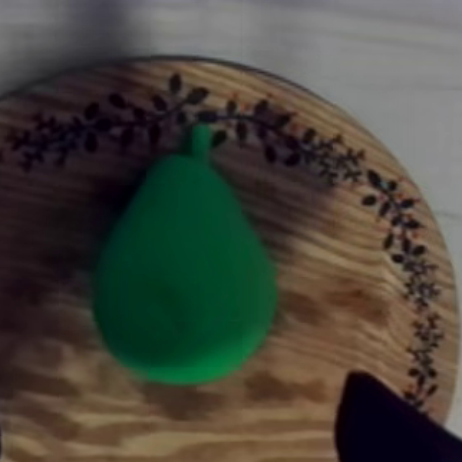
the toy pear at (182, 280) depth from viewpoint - 17cm
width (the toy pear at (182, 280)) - 6cm
